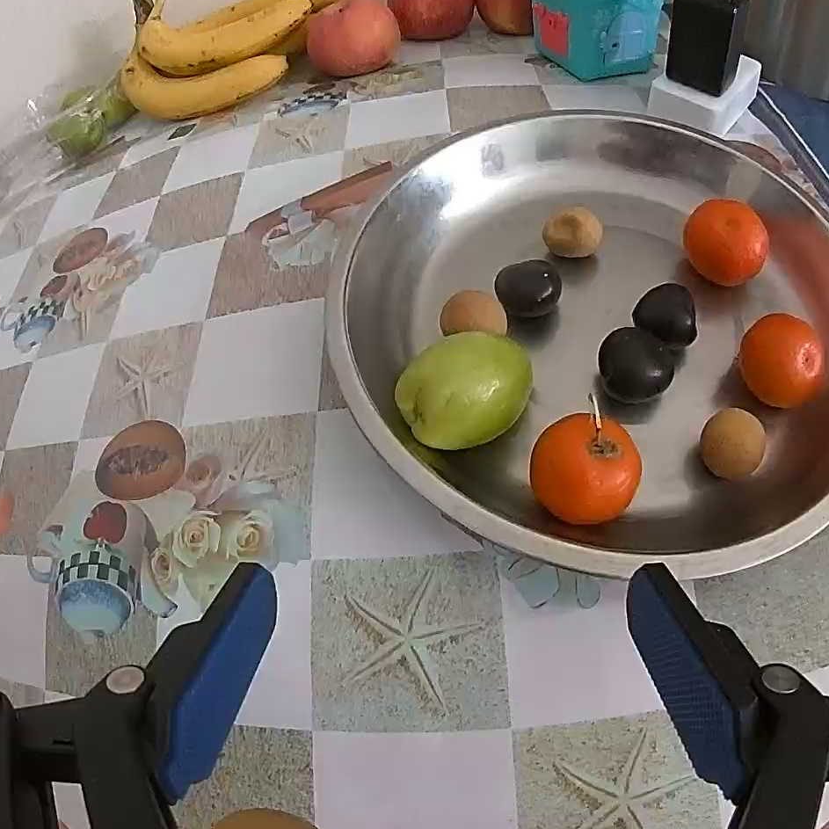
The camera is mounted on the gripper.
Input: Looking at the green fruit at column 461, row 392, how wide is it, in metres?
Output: About 0.047 m, judging by the image.
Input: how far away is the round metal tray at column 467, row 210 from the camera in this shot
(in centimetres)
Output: Maybe 24.9 cm.
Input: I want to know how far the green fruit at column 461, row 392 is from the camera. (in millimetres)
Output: It's about 170 mm away.
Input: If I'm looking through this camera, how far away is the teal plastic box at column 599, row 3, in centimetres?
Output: Roughly 25.6 cm.
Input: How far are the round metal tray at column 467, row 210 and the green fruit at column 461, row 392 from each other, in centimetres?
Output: Just about 12.3 cm.
